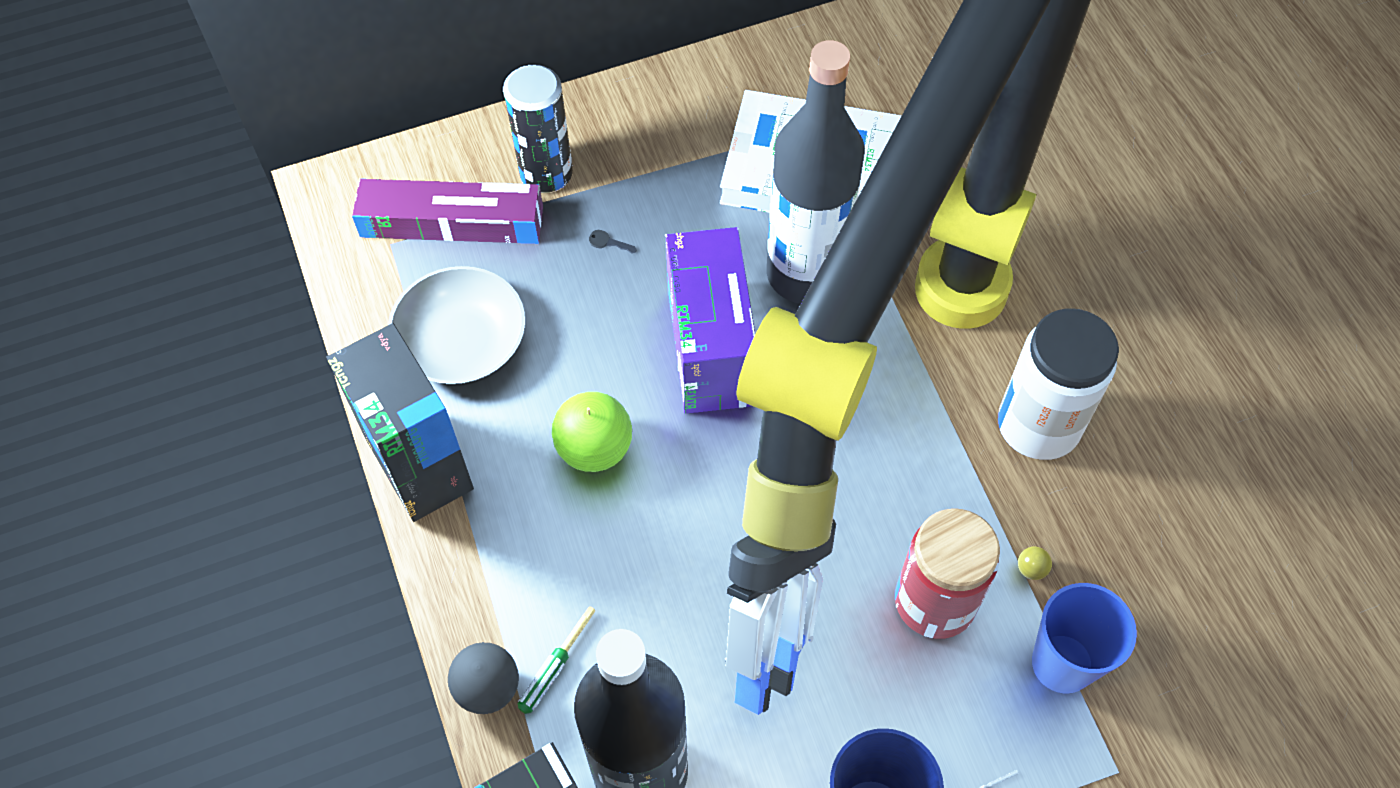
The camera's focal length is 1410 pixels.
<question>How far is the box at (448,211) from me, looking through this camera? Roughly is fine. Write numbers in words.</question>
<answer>Four feet</answer>
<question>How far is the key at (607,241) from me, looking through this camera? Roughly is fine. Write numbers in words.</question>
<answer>Four feet</answer>
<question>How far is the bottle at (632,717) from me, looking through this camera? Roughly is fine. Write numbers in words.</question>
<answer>Three feet</answer>
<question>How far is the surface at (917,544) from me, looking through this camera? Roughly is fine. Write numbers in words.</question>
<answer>Four feet</answer>
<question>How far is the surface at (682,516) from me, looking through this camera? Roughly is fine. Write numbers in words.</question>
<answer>Four feet</answer>
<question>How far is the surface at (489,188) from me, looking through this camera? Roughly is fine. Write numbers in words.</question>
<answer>Four feet</answer>
